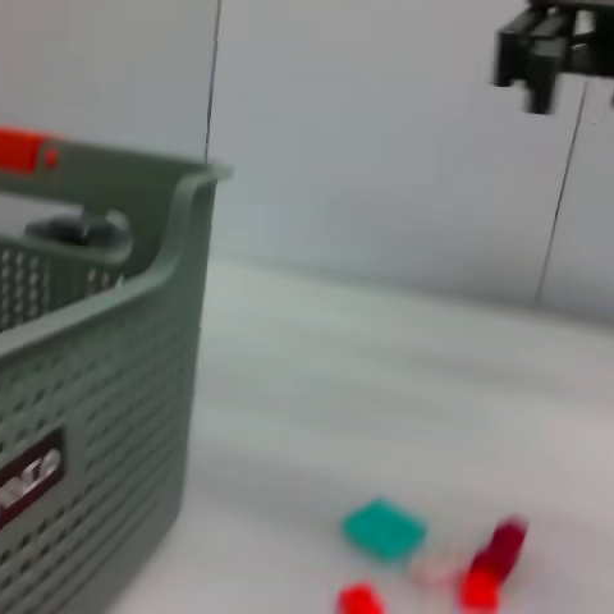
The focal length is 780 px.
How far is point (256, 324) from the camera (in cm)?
72.6
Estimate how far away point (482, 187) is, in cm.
81.9
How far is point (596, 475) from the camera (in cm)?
49.5
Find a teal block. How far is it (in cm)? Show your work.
Position in the image: (381, 530)
Endpoints: (352, 513), (416, 548)
Apparent span = sqrt((416 - 352)^2 + (548 - 513)^2) = 73 px
Physical span: about 3.6 cm
Depth = focal length * physical span / apparent span = 780 * 3.6 / 73 = 38.5 cm
